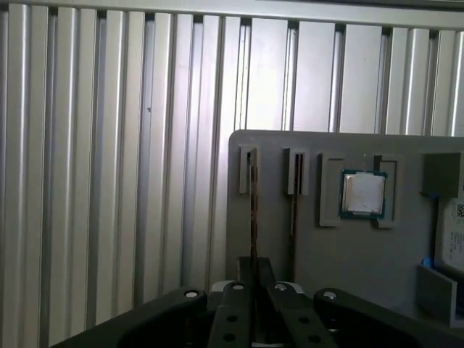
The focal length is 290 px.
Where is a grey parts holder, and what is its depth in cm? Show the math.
Position in the image: (366, 257)
Endpoints: (228, 216), (434, 226)
Size in pixels = √((434 - 228)² + (226 - 216)²) = 206 px
Physical size ≈ 16.9 cm
Depth = focal length · physical size / size in pixels = 290 · 16.9 / 206 = 23.8 cm
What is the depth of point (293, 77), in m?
0.23
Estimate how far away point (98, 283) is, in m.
0.24
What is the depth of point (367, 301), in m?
0.10
